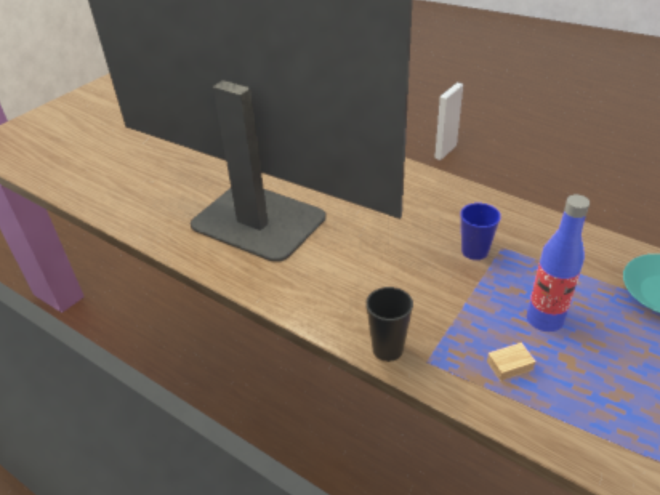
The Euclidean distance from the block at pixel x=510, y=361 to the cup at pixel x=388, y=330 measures 190 millimetres.
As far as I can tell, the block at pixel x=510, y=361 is 927 millimetres from the camera.
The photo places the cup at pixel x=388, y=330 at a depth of 907 millimetres.
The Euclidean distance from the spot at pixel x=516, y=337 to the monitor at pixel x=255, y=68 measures 581 millimetres.
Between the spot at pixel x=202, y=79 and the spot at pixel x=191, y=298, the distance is 1359 millimetres.
